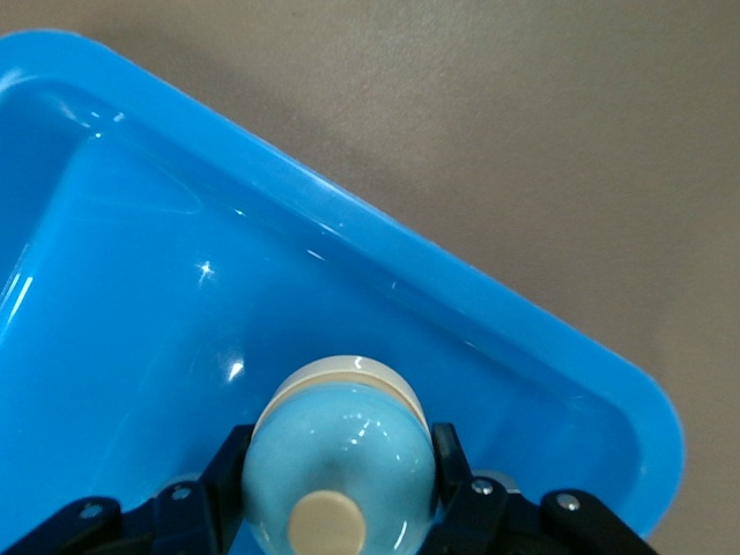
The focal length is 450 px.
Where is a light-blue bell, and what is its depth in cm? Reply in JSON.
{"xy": [338, 457], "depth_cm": 11.7}
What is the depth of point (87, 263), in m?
0.170
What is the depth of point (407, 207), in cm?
17.1
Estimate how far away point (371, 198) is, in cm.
17.0
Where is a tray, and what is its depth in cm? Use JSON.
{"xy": [347, 253], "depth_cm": 15.3}
